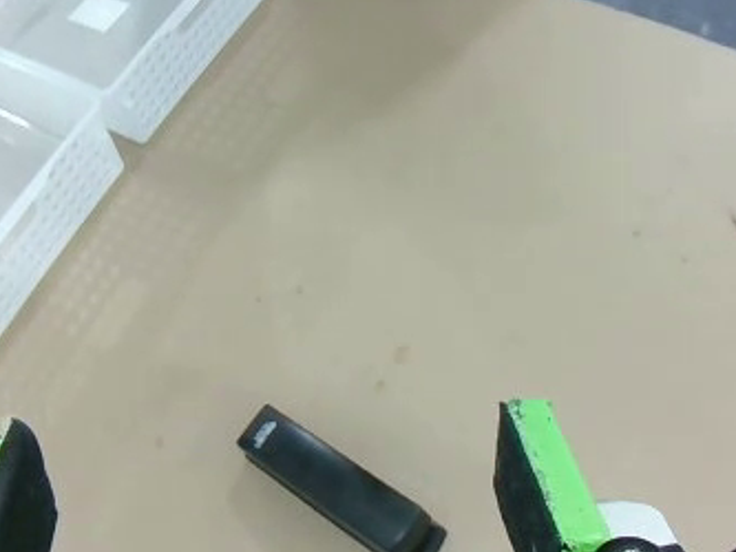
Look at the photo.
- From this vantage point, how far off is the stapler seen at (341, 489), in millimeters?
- Approximately 395 mm.
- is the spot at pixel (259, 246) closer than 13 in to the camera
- Nope.
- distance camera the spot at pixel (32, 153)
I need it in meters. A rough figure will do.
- Approximately 0.58 m.
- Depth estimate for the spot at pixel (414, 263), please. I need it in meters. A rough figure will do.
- Approximately 0.49 m.
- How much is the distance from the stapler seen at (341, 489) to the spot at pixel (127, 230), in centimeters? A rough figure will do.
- Approximately 25 cm.
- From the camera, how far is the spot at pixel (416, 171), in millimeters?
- Approximately 520 mm.
